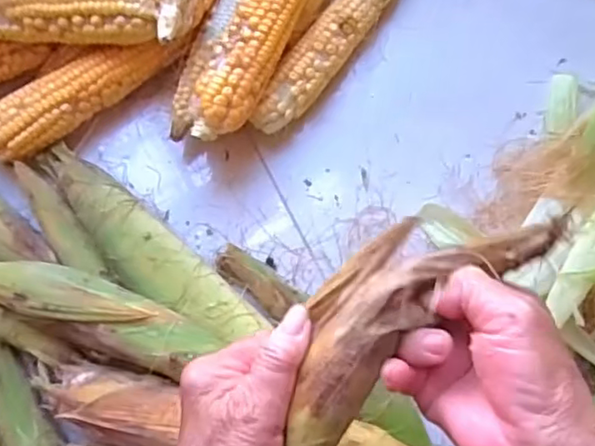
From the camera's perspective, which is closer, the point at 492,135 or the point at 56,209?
the point at 56,209

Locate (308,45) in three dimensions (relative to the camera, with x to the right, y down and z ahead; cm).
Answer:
(0.9, -14.4, 49.0)

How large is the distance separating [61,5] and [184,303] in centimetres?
23.6

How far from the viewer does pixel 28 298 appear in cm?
40.4

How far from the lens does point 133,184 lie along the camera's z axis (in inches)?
19.60

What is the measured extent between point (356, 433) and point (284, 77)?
0.892 ft

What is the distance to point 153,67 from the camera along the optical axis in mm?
499

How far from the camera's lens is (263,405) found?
0.929ft

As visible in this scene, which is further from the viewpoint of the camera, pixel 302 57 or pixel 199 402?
pixel 302 57

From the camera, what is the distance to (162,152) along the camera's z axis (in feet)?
1.672

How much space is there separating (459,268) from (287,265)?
217 millimetres

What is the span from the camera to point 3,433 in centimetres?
42.1

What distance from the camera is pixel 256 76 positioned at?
0.452 m

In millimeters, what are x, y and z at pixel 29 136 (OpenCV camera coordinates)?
(-205, -66, 471)

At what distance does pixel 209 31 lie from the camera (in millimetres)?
485

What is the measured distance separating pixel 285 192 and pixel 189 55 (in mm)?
133

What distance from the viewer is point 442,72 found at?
1.733 feet

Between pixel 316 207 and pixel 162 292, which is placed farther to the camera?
pixel 316 207

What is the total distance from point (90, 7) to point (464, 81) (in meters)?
0.311

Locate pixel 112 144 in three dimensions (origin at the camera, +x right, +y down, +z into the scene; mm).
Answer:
(-153, -65, 507)

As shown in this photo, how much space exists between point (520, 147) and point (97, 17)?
35.3 centimetres

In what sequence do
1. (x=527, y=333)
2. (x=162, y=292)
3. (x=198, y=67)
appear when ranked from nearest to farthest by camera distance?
(x=527, y=333) → (x=162, y=292) → (x=198, y=67)

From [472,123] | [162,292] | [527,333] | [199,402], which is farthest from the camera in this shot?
[472,123]
